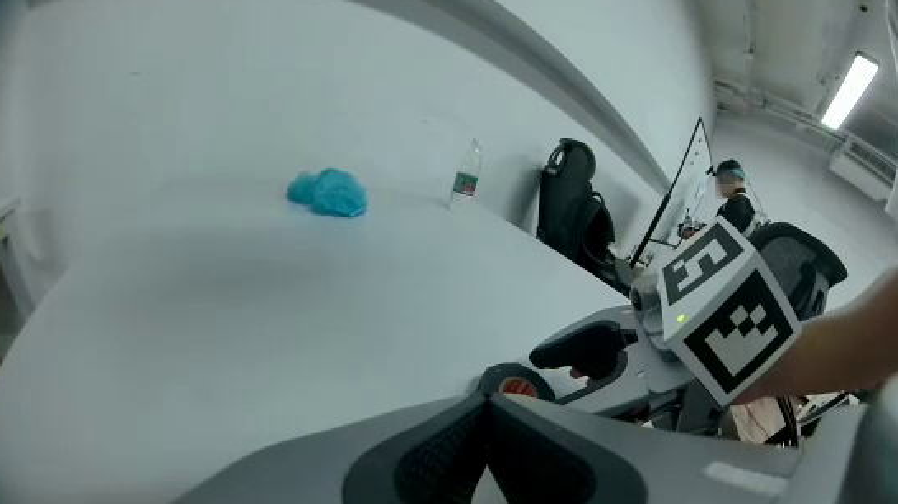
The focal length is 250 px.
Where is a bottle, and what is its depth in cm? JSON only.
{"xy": [467, 178], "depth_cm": 68.3}
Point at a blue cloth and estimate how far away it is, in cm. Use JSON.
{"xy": [332, 193], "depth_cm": 42.9}
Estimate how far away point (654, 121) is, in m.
1.459
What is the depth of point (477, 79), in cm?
81.5
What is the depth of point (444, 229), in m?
0.570
